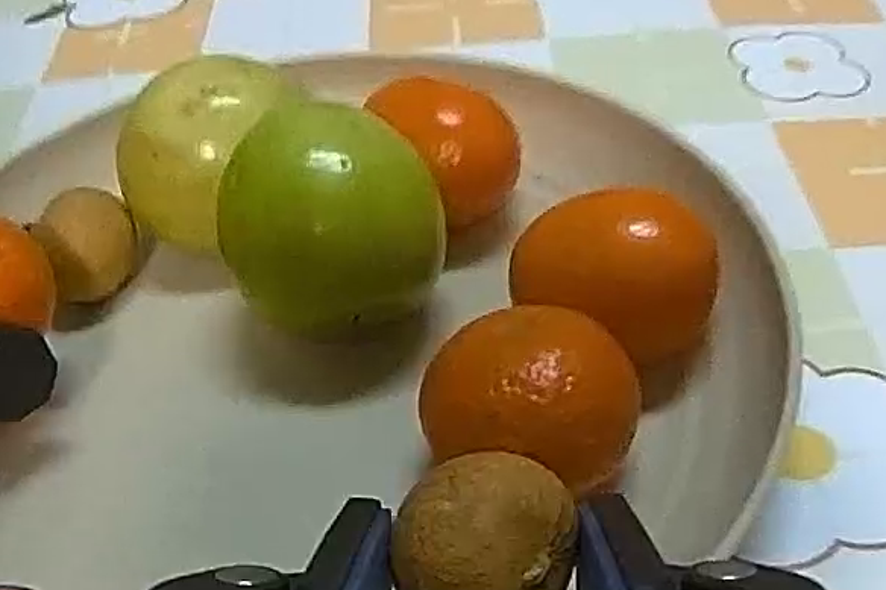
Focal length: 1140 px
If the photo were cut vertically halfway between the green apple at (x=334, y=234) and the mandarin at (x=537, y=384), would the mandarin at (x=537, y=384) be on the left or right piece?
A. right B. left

A. right

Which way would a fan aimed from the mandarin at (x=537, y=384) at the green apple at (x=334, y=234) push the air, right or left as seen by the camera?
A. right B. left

B. left

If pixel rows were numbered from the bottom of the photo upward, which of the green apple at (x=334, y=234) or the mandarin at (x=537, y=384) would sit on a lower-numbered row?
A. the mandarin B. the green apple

A. the mandarin

